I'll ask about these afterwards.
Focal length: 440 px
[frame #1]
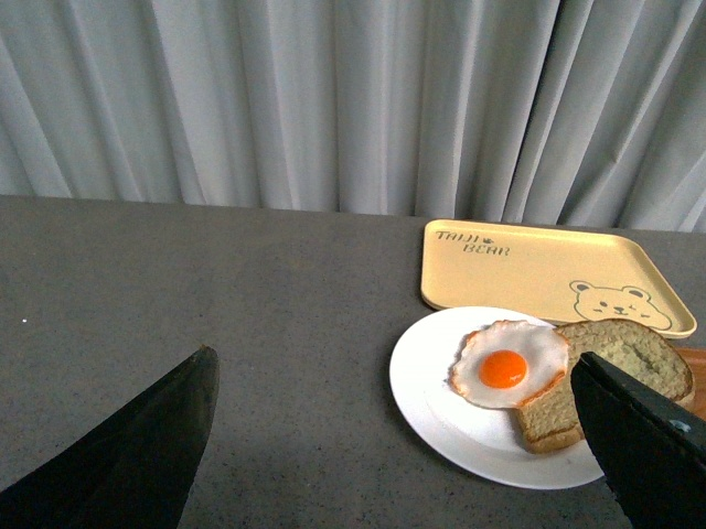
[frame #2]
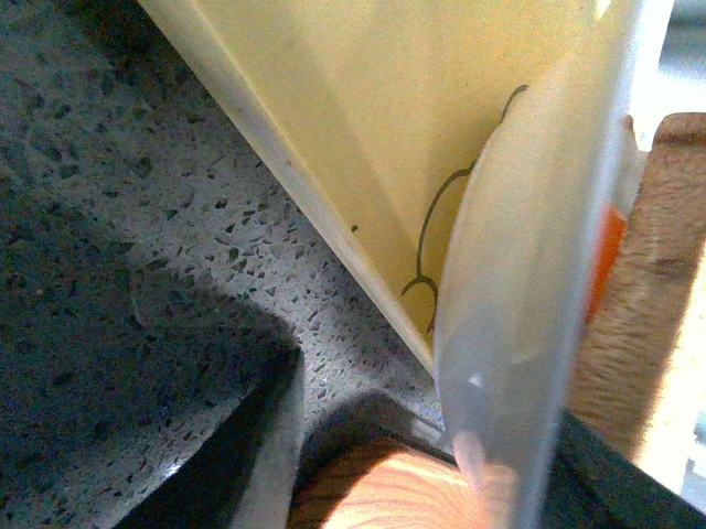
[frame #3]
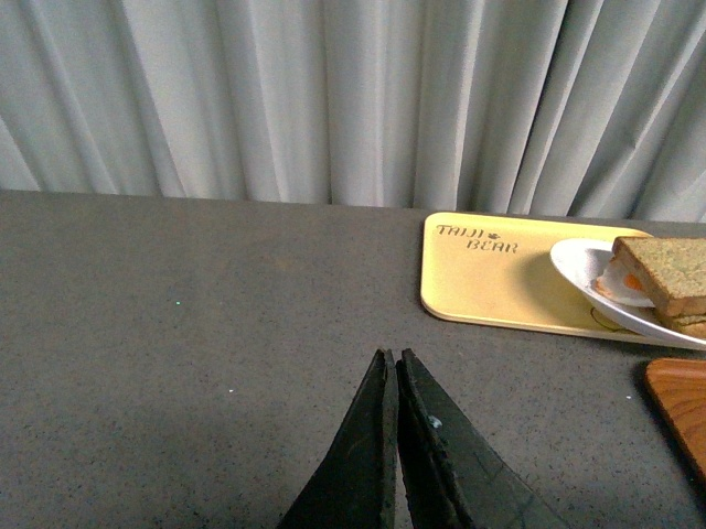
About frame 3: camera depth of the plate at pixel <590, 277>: 490 millimeters.
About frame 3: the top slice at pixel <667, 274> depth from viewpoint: 400 millimeters.
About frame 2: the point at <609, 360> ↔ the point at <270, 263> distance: 85 millimeters.
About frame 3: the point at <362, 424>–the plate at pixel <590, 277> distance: 495 millimeters.
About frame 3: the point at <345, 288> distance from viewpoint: 501 millimeters.
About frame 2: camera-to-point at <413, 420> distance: 152 millimeters.
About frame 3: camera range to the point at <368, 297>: 487 millimeters.
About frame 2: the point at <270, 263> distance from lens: 86 millimeters.
